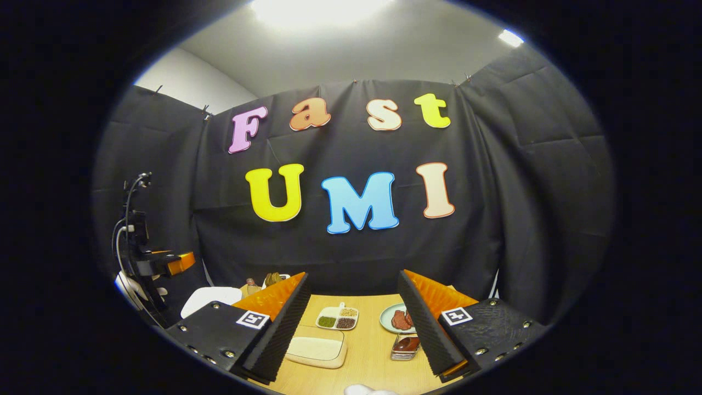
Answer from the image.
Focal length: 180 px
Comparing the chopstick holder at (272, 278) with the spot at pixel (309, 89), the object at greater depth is the spot at pixel (309, 89).
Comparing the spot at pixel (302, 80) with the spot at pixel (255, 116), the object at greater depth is the spot at pixel (302, 80).
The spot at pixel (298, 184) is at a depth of 82.0 cm.
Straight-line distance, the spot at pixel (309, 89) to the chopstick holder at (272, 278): 117.3 cm.
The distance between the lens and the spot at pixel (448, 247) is 76.2 cm.
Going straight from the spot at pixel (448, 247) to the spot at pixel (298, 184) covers 82.4 cm.
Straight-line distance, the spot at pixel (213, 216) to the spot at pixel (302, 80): 191.2 cm.
